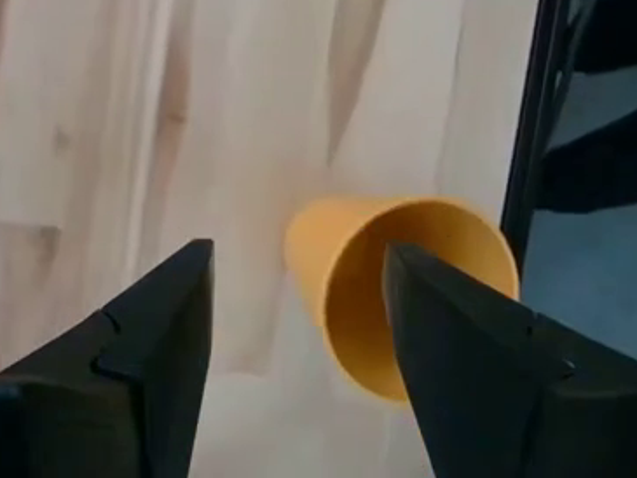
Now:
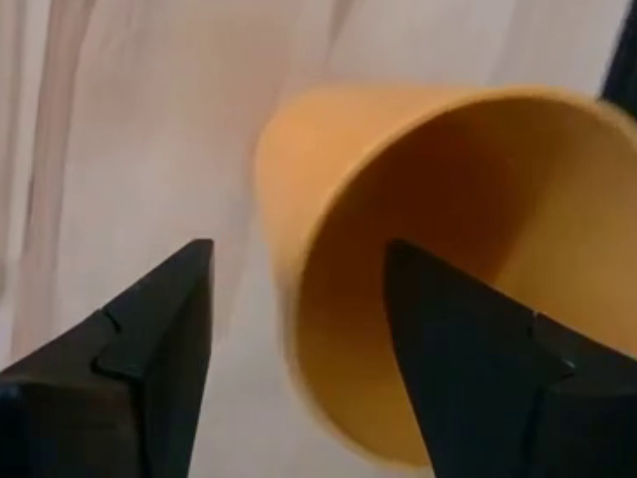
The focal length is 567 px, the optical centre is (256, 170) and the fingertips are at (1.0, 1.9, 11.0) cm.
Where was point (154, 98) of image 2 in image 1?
[216, 210]
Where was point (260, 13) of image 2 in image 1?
[281, 151]
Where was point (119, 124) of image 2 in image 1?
[194, 228]
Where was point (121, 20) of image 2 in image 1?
[194, 163]
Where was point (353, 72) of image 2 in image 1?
[342, 188]
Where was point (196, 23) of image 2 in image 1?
[241, 161]
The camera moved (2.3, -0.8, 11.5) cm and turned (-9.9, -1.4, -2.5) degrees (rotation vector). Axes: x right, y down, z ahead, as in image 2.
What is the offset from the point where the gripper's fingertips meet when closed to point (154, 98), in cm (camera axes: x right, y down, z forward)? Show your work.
Match in image 1: (216, 210)
Lens distortion: small
With the camera's turn undone = (216, 210) rotated by (9.9, 1.4, 2.5) degrees = (230, 110)
Shift in x = 230 - 154 = 76 px
Pixels from centre = 230 - 256 = -26 px
Depth = (focal length · move right - pixels from centre · move ahead) / shift = (567 · 2.3 - (-26) · 11.5) / 76 = (1304.1 - (-299)) / 76 = 1603.1 / 76 = 21.1 cm
Right of the camera = (x - centre x) · depth / focal length = (154 - 256) · 21.1 / 567 = -3.8 cm
Down from the camera = (y - centre y) · depth / focal length = (98 - 170) · 21.1 / 567 = -2.7 cm
From the fingertips = (right, down, depth) - fingertips = (-3.8, -2.7, 21.1) - (1.0, 1.9, 11.0) = (-4.8, -4.6, 10.1) cm
Between the fingers? no
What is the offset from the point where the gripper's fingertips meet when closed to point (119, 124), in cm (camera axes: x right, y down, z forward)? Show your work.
Match in image 1: (194, 228)
Lens distortion: small
With the camera's turn undone = (194, 228) rotated by (9.9, 1.4, 2.5) degrees = (208, 127)
Shift in x = 208 - 119 = 89 px
Pixels from centre = 208 - 256 = -48 px
Depth = (focal length · move right - pixels from centre · move ahead) / shift = (567 · 2.3 - (-48) · 11.5) / 89 = (1304.1 - (-552)) / 89 = 1856.1 / 89 = 20.9 cm
Right of the camera = (x - centre x) · depth / focal length = (119 - 256) · 20.9 / 567 = -5.0 cm
Down from the camera = (y - centre y) · depth / focal length = (124 - 170) · 20.9 / 567 = -1.7 cm
From the fingertips = (right, down, depth) - fingertips = (-5.0, -1.7, 20.9) - (1.0, 1.9, 11.0) = (-6.0, -3.6, 9.9) cm
Between the fingers? no
